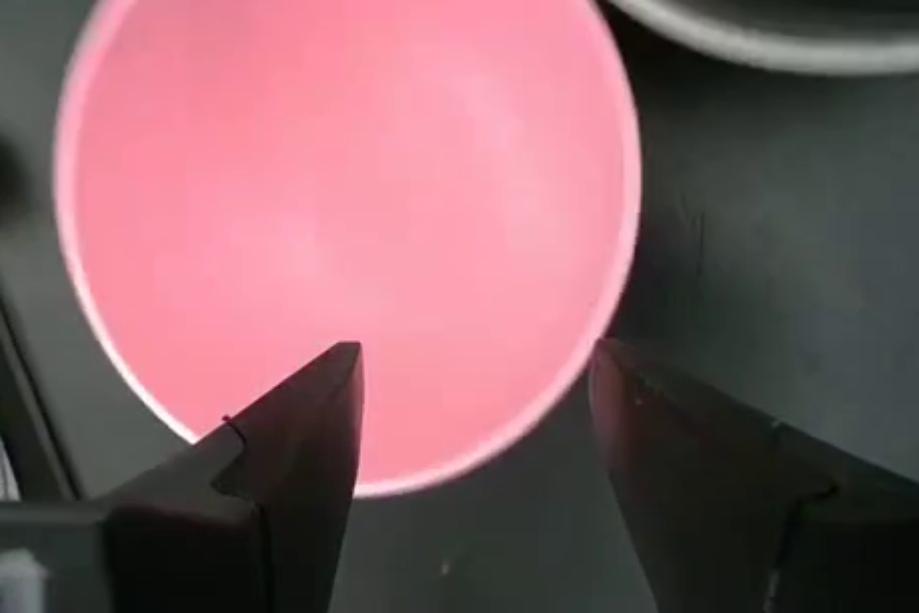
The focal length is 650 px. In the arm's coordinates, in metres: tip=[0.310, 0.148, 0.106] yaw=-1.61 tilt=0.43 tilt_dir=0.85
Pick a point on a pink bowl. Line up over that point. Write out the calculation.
Pink bowl: at (345, 151)
Where the gripper would land: (558, 287)
Gap right in the image ≈ -0.070 m
Gap up in the image ≈ 0.044 m
Image right, in the arm's axes = (cos(yaw), sin(yaw)) = (cos(-1.61), sin(-1.61)) = (-0.039, -0.999)
Image up, in the arm's axes = (-sin(yaw), cos(yaw)) = (0.999, -0.039)
Move = gap right × image right + gap up × image up = -0.070 × (-0.039, -0.999) + 0.044 × (0.999, -0.039) = (0.047, 0.068) m
Goal = tip + move = (0.310, 0.148) + (0.047, 0.068) = (0.357, 0.216) m
Length of the move = √(0.047² + 0.068²) = 0.083 m
Lined up already (within 0.02 m)? 0.083 ≥ 0.02, so no
